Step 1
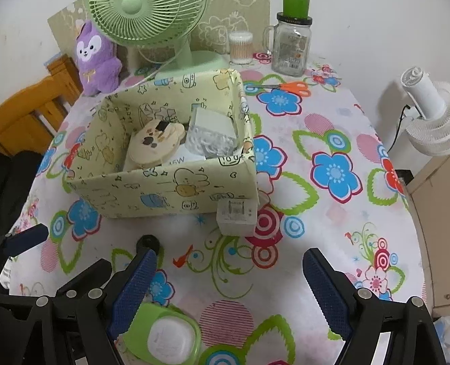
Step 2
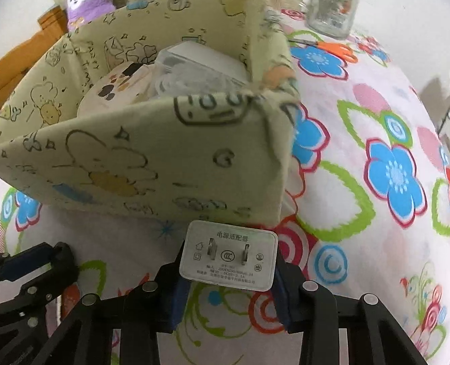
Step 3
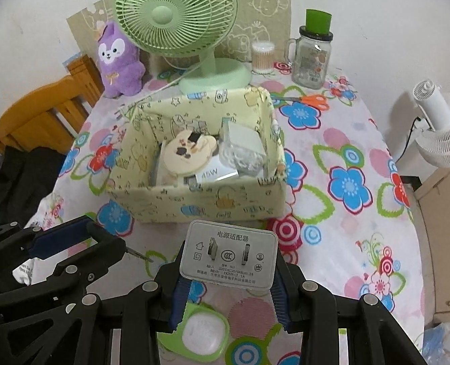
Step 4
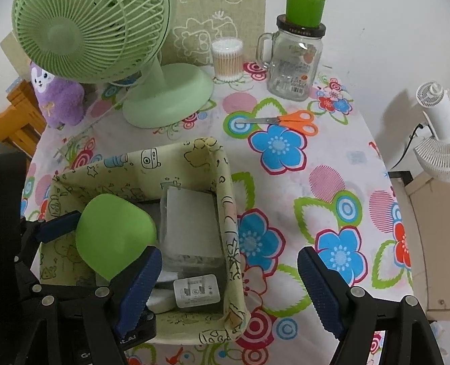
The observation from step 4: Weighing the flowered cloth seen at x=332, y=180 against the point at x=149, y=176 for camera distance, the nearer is the point at x=149, y=176.
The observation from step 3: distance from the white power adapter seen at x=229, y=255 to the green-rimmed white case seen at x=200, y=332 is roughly 7 inches
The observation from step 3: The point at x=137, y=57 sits 17 inches from the camera.
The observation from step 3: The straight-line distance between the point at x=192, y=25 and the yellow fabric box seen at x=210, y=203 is 11 inches.
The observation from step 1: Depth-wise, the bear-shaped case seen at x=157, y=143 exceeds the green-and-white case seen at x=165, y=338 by 4 inches.
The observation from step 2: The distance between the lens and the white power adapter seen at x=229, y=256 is 3 inches.
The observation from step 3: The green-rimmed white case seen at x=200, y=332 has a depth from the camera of 7 inches.
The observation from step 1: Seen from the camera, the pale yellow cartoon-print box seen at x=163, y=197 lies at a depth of 8 inches.
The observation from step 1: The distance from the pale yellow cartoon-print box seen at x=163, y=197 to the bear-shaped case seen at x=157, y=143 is 4 inches.
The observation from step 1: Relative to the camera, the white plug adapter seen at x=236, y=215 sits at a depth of 8 inches.
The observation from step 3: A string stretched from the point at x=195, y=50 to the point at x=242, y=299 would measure 16 inches.
